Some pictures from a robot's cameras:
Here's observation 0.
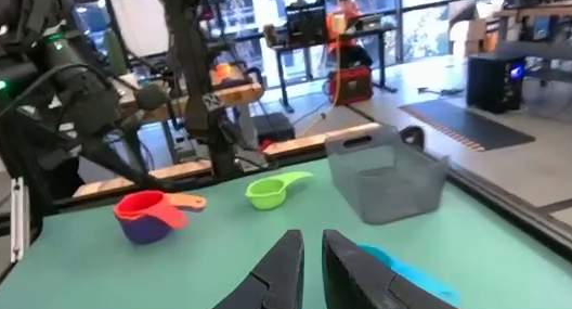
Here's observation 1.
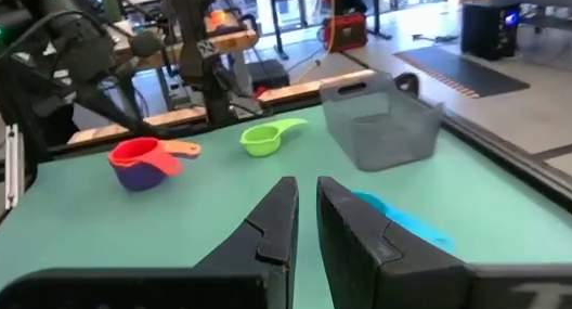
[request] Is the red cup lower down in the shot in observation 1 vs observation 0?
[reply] no
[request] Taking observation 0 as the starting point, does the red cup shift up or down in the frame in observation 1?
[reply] up
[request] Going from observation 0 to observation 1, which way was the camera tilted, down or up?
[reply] down
